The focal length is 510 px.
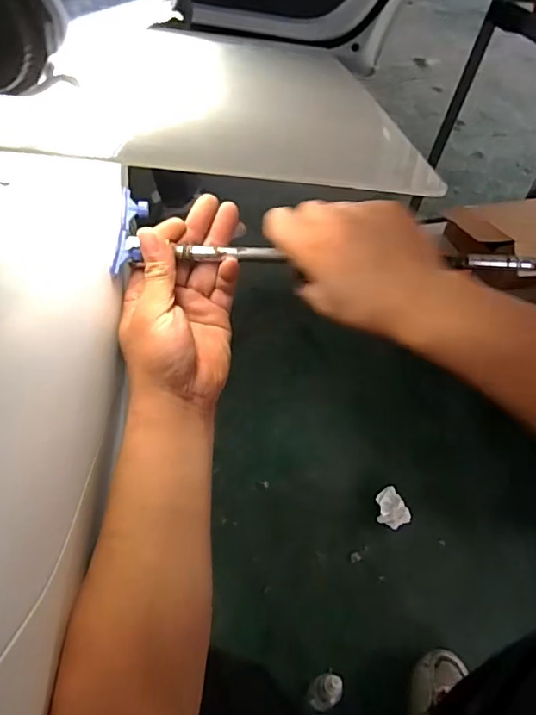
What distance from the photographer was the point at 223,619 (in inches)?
34.34

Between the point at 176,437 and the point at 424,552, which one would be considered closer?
the point at 176,437

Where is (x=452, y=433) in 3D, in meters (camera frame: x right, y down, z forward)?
(0.409, 0.169, 1.134)

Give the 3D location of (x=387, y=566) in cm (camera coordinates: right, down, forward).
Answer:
(22.1, 38.7, 94.9)

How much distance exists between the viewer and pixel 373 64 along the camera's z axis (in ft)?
4.877

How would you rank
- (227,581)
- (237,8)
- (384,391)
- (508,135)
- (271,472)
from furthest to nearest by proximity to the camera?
(508,135), (237,8), (384,391), (271,472), (227,581)

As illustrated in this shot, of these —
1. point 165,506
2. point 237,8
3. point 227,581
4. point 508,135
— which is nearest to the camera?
point 165,506

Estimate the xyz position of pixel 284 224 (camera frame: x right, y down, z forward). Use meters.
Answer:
(0.013, -0.101, 0.388)

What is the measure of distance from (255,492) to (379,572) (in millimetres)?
274

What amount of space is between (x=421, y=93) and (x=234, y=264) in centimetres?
226.6

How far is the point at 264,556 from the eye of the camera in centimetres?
95.5

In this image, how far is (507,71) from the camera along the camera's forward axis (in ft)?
7.554

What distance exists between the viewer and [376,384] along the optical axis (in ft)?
3.967

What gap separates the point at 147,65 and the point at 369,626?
89.6 centimetres

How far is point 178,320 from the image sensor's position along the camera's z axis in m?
0.380

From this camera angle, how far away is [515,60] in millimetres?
2288

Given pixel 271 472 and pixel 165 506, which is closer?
pixel 165 506

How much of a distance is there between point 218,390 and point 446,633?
2.419 ft

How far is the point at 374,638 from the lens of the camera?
2.877 ft

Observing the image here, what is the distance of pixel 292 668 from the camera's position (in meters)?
0.836

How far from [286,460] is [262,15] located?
1.236m
